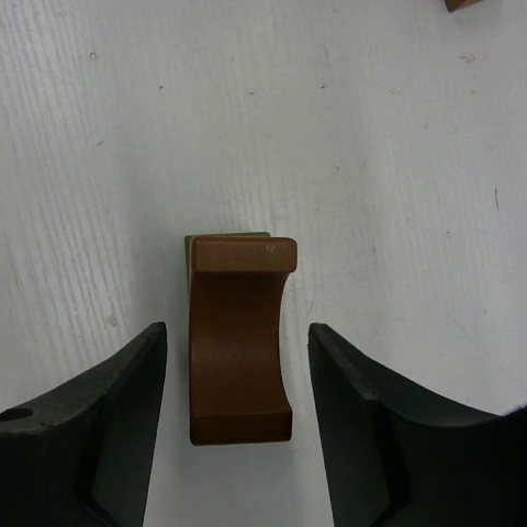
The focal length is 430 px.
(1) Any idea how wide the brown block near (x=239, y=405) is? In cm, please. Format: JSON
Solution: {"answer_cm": 2.7}
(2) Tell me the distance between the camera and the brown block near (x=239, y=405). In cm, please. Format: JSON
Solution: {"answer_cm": 12.3}
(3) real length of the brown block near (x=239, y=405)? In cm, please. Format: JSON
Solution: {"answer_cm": 5.8}
